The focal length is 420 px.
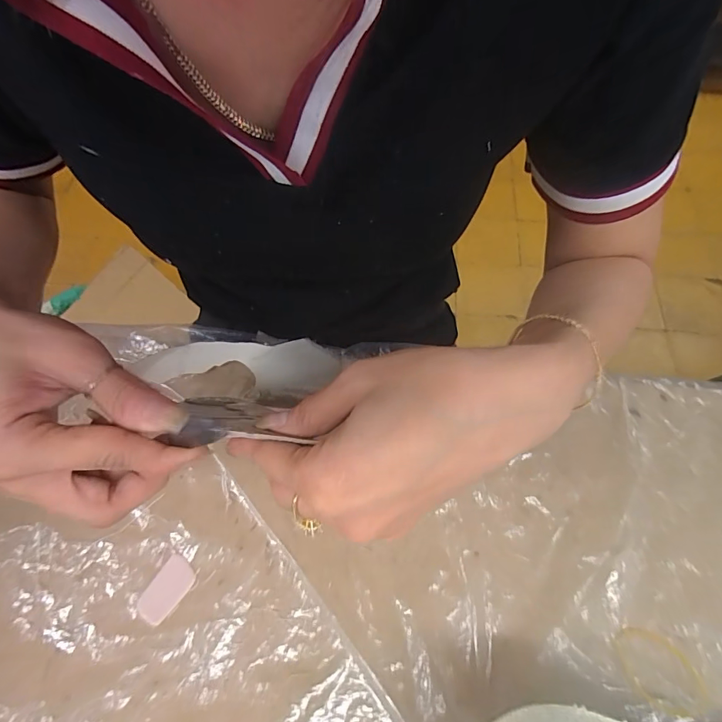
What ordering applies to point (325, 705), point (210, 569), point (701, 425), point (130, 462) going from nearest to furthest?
point (130, 462) → point (325, 705) → point (210, 569) → point (701, 425)

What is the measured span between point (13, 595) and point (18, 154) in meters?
0.289

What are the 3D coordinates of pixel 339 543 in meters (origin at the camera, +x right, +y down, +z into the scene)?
(-0.015, 0.129, 0.300)

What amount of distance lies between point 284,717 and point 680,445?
0.338 metres

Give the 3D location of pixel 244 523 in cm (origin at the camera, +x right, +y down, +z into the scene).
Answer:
(-8.5, 11.8, 30.8)

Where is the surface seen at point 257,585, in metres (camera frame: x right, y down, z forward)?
(-0.071, 0.153, 0.290)

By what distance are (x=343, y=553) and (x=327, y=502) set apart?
0.169 m

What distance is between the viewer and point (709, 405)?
34.4 centimetres

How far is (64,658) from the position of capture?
0.273 meters

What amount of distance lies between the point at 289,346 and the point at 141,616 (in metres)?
0.217

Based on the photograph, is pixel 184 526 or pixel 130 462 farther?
pixel 184 526

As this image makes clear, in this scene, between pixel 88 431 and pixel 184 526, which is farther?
pixel 184 526

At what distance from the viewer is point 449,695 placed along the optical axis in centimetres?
25.3

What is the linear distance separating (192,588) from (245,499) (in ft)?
0.213

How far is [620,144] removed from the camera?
0.730ft

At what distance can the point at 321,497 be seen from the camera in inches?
5.93

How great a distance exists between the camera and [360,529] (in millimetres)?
159

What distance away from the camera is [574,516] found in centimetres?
30.8

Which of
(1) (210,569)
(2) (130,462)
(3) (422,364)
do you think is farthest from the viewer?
(1) (210,569)

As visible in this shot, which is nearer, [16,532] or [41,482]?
[41,482]

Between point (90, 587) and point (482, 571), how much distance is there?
0.269m

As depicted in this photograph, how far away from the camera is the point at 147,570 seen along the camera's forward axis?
29.3 centimetres

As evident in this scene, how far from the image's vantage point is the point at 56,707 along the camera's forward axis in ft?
0.851
